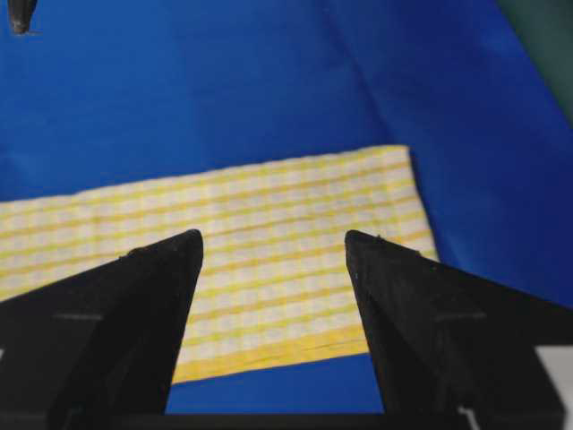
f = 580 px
Estimate how far from the lens pixel (191, 100) is. Reply in plain English. Roughly 43.8 cm.
Estimate how far from the lens pixel (335, 101) is. Reply in plain English. Roughly 43.7 cm.
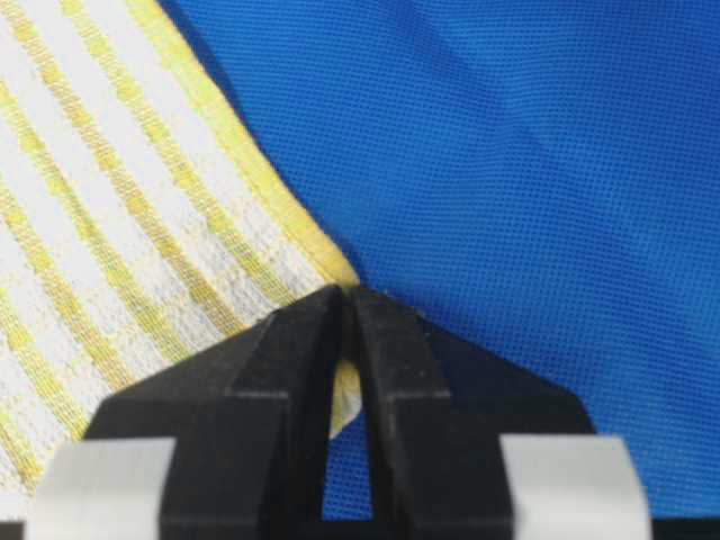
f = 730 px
Estimate how far from the lens pixel (495, 82) is. Reply in plain English. Roughly 16.9 cm.
Estimate how far from the lens pixel (434, 107) is. Reply in plain English. Roughly 16.7 cm.
